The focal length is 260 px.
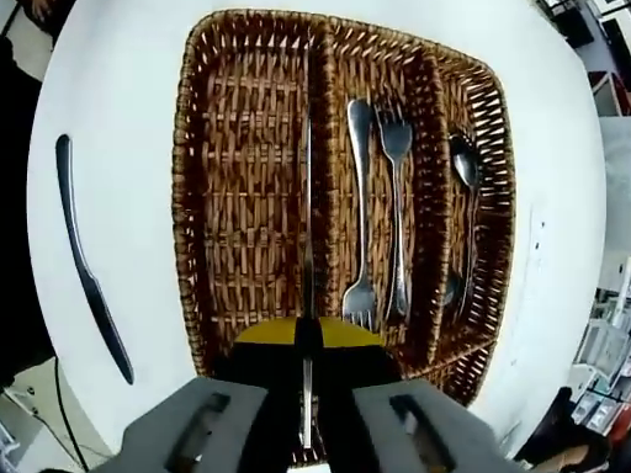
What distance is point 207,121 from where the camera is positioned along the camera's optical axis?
157 mm

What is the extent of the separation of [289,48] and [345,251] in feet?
0.527

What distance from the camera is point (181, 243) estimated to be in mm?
121

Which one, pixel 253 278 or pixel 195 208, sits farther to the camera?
pixel 253 278

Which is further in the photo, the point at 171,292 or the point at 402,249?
the point at 402,249

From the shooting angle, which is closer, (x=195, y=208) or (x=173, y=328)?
(x=195, y=208)

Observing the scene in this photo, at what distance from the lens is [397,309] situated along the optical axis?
0.671 feet

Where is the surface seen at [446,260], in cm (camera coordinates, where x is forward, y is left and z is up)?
(16.7, -9.2, -1.9)

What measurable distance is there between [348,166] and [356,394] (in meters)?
0.154

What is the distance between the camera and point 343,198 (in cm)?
18.5

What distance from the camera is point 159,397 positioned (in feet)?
0.585

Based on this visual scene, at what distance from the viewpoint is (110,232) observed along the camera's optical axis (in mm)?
154

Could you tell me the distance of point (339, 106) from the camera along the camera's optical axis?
17.6 centimetres

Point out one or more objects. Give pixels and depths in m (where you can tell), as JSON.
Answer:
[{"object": "knife", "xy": [308, 228]}, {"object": "brown wicker tray", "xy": [187, 180], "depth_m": 0.130}]

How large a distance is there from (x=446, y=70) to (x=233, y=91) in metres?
0.180

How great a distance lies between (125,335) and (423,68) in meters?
0.325

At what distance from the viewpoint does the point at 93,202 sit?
0.481 feet

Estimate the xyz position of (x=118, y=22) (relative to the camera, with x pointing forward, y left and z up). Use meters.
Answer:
(0.122, 0.181, 0.189)
